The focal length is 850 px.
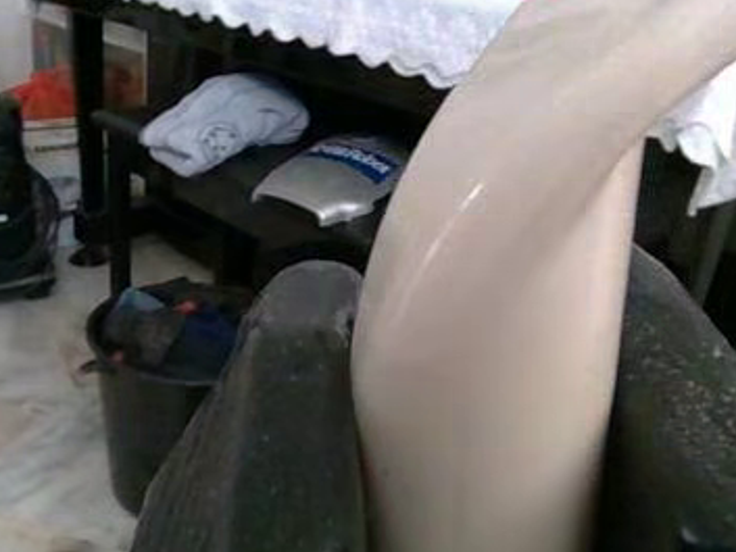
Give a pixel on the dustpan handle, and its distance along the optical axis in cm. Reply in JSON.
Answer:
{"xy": [528, 325], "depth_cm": 6.0}

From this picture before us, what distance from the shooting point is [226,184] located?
1.176 m

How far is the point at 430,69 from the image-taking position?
99.3 centimetres

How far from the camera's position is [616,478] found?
2.60 inches

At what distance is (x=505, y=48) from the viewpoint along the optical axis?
6.3 centimetres

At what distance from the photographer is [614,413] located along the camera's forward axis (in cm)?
6.7

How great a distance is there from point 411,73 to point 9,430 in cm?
82.5

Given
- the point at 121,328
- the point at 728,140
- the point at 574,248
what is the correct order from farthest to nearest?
the point at 121,328 > the point at 728,140 > the point at 574,248

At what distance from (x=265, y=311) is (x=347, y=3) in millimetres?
1045

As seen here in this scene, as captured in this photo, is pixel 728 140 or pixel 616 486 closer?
pixel 616 486

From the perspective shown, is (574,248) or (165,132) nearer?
(574,248)

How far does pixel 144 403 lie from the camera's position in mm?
1036

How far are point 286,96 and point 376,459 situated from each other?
4.087 feet

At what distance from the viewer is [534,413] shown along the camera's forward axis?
0.204ft

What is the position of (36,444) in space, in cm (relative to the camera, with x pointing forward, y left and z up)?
(124.6, 50.7, -25.9)

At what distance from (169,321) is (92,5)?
0.698 m

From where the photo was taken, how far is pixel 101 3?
1443 mm

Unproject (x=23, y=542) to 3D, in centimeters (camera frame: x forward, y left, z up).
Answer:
(106.5, 45.0, -35.0)
